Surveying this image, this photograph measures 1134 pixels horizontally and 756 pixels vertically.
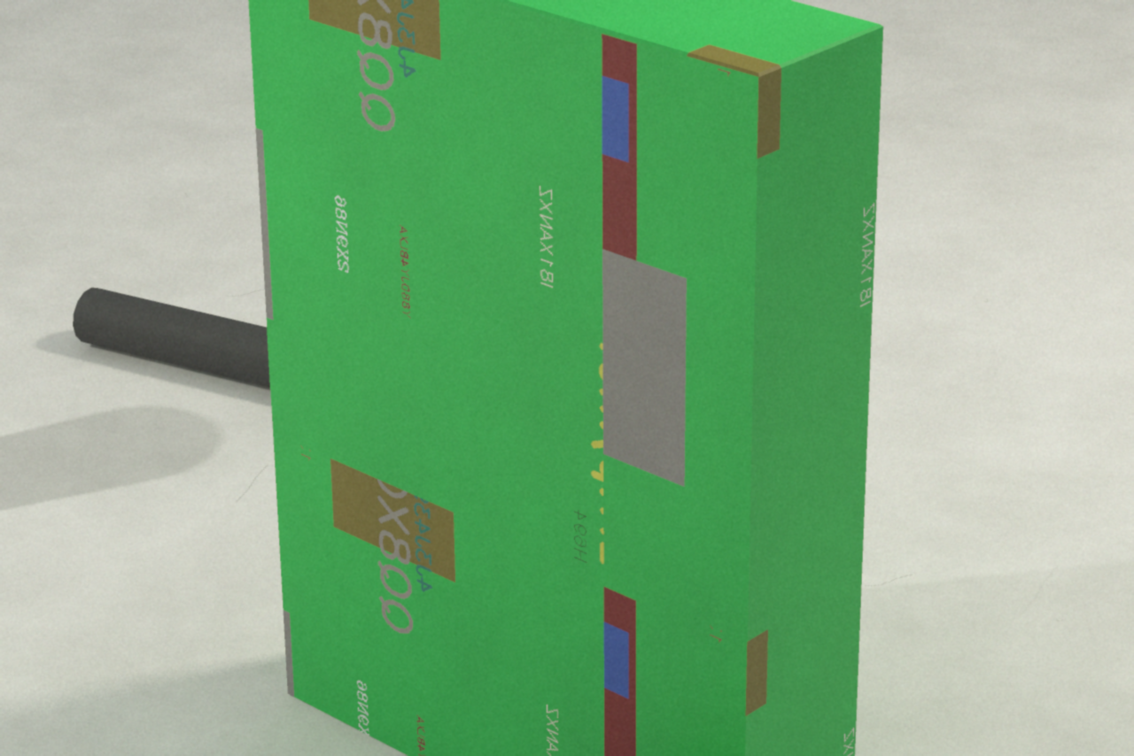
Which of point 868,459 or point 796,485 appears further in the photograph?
point 868,459

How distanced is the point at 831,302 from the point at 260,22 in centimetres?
20.9

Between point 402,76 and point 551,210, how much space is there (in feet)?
0.218

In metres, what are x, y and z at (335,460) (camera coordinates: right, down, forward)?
(-0.076, 0.027, 0.987)

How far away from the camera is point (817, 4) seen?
5.665 ft

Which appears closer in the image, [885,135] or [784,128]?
[784,128]

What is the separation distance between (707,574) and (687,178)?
4.86 inches

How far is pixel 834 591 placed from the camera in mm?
907

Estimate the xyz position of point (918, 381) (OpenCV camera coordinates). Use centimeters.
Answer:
(14.9, 0.2, 127.4)

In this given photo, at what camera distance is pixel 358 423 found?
3.190 ft

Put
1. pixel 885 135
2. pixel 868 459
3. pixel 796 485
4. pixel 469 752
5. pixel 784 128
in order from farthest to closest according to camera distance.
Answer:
pixel 885 135
pixel 868 459
pixel 469 752
pixel 796 485
pixel 784 128

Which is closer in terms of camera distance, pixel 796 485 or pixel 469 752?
pixel 796 485

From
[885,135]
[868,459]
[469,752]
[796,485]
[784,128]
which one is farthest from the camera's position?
[885,135]

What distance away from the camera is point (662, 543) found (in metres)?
0.891

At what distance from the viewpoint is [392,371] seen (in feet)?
3.122

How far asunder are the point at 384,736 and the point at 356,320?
0.154 metres

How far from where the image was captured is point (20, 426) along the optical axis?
1243 millimetres

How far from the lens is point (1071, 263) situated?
1387mm

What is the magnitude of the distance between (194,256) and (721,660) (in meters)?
0.576

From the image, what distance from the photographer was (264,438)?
4.039ft

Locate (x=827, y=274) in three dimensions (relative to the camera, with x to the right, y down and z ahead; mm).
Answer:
(74, -29, 856)

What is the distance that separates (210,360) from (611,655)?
1.298ft

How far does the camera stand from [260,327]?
1.268 metres
